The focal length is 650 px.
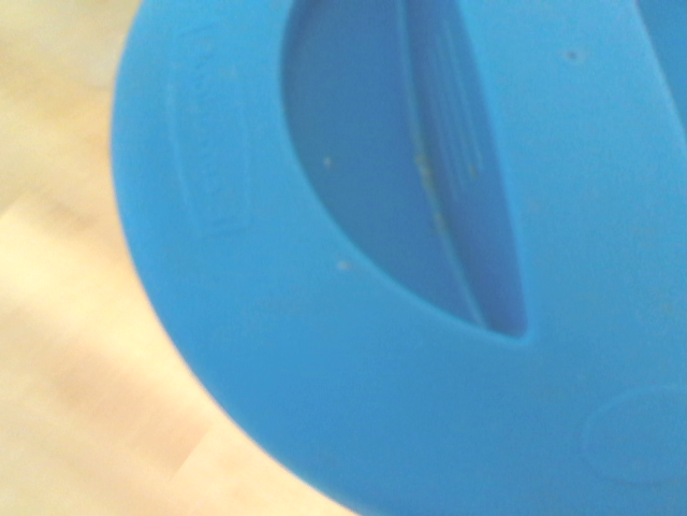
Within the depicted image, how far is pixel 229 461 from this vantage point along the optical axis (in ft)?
1.443

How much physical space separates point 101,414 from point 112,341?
0.158 feet

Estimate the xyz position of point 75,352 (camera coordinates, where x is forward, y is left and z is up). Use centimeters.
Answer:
(43.9, 18.0, -6.7)

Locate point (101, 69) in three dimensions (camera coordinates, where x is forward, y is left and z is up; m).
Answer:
(0.473, 0.175, 0.132)

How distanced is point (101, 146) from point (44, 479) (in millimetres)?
226

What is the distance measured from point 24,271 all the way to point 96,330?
0.063 m

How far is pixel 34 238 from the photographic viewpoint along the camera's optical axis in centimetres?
44.8

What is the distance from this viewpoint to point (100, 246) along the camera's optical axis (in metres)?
0.452

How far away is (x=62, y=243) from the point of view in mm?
449

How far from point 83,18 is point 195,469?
330 mm

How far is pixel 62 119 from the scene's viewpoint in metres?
0.463

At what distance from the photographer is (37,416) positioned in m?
0.431

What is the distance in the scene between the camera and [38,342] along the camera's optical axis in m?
0.438

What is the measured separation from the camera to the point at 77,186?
0.456 meters

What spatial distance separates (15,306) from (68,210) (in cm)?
7.3

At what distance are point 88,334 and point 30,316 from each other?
0.040 metres

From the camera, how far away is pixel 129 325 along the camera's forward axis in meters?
0.445

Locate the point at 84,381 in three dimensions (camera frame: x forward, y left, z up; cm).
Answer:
(43.7, 17.4, -8.6)
